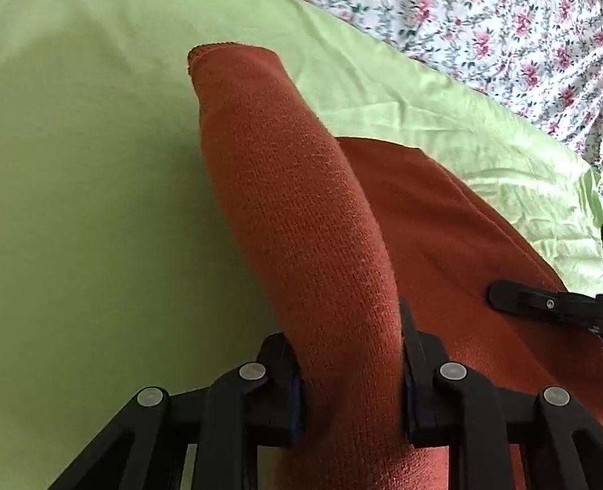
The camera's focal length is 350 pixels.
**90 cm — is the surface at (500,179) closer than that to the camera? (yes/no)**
Yes.

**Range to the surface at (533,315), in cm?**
17.8 cm or so.

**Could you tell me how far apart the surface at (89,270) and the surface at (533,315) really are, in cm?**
Close to 26.9 cm.

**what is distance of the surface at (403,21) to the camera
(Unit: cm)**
Somewhere near 45.0 cm.

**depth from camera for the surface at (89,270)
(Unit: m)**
It's about 0.175 m away.

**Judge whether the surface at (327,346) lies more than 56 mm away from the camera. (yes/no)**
Yes.

